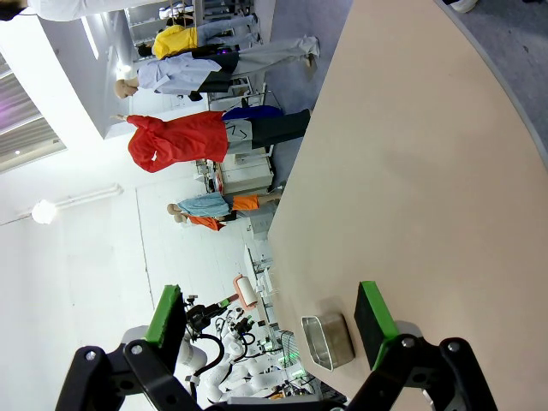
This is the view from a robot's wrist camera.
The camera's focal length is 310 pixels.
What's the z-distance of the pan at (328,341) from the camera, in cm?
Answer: Its depth is about 57.5 cm.
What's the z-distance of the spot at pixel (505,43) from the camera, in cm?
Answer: Its depth is about 79.7 cm.
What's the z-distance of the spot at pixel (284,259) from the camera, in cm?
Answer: Its depth is about 106.2 cm.
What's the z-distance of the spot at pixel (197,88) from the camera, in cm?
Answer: Its depth is about 199.3 cm.
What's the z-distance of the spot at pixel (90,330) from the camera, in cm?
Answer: Its depth is about 391.1 cm.
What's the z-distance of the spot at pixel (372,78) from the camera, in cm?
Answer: Its depth is about 34.3 cm.
